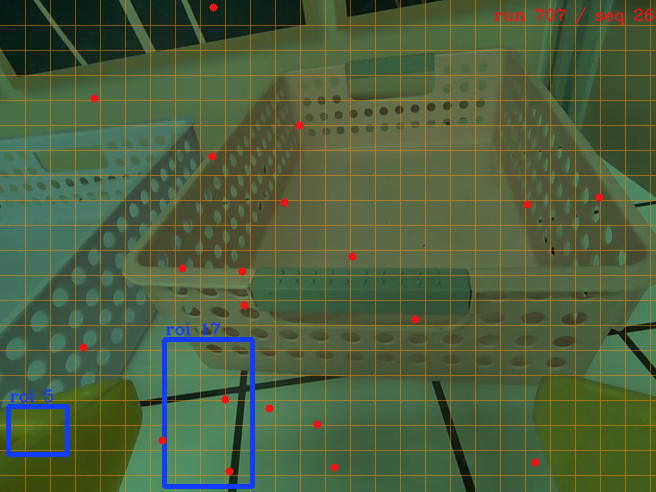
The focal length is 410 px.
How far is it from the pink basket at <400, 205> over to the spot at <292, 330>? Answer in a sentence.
The vector from the pink basket at <400, 205> to the spot at <292, 330> has a length of 17.1 cm.
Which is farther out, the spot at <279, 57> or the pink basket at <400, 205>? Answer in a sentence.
Between the pink basket at <400, 205> and the spot at <279, 57>, the one that lies farther from the camera is the spot at <279, 57>.
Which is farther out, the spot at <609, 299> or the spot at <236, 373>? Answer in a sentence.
Out of the spot at <609, 299> and the spot at <236, 373>, the one further from the camera is the spot at <236, 373>.
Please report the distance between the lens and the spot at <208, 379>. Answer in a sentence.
Seen from the camera, the spot at <208, 379> lies at a depth of 22.3 cm.
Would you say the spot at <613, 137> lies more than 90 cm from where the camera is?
No
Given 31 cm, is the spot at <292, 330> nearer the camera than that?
Yes
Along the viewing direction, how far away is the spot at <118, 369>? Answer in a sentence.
Measured from the camera, the spot at <118, 369> is 22.8 cm away.
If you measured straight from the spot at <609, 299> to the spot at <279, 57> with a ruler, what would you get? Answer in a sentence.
The spot at <609, 299> and the spot at <279, 57> are 39.2 cm apart.
